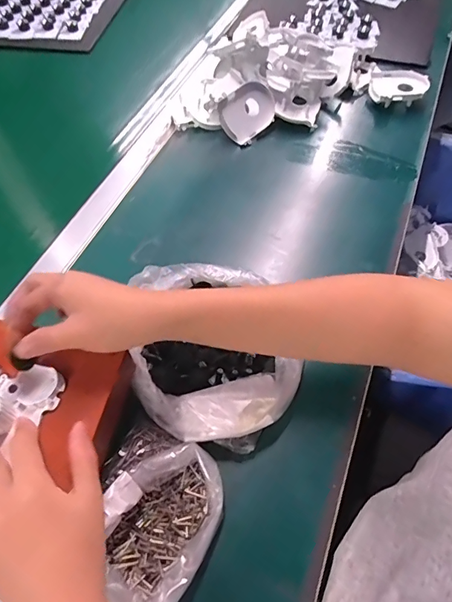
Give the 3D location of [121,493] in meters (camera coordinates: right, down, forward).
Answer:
(-0.082, 0.150, 0.332)

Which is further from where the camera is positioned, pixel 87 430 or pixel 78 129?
pixel 78 129

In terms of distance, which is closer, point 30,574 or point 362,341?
point 30,574

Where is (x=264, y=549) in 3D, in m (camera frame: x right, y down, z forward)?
(0.031, 0.195, 0.335)

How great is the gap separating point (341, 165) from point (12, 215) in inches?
32.13

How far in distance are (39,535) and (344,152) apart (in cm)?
55.4

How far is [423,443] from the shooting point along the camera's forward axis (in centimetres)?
48.8

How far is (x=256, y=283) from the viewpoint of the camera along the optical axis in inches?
17.84

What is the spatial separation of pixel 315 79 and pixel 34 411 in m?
0.56

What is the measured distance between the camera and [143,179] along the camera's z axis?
559 mm

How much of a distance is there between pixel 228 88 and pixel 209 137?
7.9cm

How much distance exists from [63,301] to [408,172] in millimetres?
474

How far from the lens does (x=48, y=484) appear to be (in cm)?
27.3

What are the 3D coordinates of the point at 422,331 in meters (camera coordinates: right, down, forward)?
(0.149, 0.023, 0.324)

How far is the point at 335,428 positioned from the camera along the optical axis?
0.40 metres

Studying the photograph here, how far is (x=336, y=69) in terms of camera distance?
617 mm

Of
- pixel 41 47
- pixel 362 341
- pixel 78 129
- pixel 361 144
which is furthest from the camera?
pixel 78 129

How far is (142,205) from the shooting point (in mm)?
539

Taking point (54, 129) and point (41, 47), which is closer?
point (41, 47)

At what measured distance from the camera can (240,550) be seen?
33.3cm

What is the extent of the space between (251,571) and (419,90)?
659mm

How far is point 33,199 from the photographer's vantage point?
101.3cm

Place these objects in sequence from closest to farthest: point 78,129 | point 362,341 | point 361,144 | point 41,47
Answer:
point 362,341 → point 361,144 → point 41,47 → point 78,129
